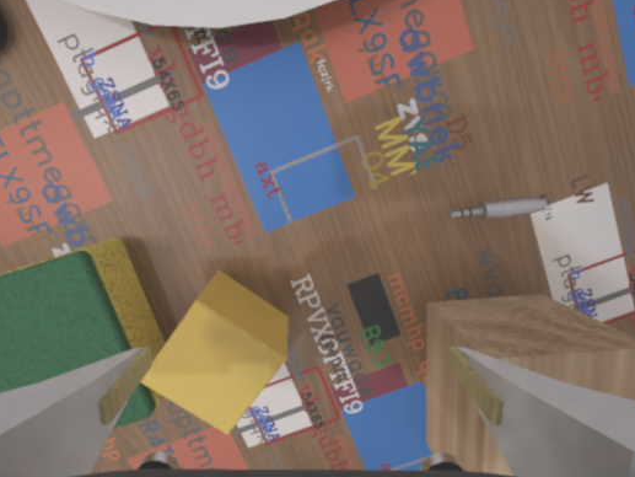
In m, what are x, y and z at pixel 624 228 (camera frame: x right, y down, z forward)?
(0.137, -0.005, 0.162)

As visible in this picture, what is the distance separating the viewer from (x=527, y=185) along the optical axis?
0.155 metres

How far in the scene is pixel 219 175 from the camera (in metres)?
0.142

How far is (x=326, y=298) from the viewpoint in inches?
6.17

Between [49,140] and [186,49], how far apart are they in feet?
0.227

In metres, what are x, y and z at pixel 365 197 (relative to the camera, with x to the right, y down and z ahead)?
(0.020, -0.018, 0.150)

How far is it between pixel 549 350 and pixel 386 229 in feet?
0.235

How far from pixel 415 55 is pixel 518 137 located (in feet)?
0.184

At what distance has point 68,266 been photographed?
0.113 m

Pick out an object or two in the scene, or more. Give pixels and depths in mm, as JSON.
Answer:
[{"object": "sponge", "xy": [26, 331], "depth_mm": 116}, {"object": "cube", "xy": [221, 353], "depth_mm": 116}, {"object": "plug", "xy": [502, 208], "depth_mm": 148}]

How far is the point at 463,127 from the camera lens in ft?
0.484

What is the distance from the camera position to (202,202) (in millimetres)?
144

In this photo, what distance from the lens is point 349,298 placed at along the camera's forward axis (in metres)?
0.158

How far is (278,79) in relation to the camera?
0.451ft

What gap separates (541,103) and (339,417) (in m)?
0.169
